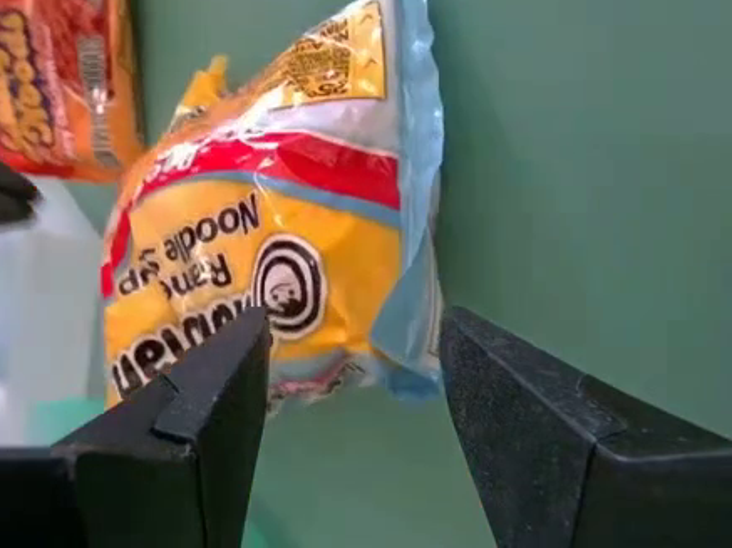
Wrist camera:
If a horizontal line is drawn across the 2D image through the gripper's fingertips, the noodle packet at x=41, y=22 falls above it.
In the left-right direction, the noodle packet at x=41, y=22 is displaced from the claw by 161 mm left.
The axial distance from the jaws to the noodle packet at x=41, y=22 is 220 mm.
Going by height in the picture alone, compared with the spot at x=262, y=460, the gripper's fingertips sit higher.
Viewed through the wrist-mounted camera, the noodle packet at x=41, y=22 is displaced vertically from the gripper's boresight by 68 mm up.
